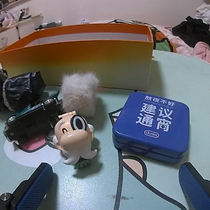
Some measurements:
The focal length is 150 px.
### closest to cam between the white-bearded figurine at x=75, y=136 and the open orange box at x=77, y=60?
Going with the white-bearded figurine.

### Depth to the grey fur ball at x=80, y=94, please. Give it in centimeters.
Roughly 13.1 cm.

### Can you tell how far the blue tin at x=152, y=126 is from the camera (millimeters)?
124 mm, roughly.

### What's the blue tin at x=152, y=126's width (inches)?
Close to 2.6 in.

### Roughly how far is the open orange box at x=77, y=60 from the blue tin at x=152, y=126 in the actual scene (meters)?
0.117 m

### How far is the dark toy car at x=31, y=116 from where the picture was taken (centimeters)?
About 13.3 cm.

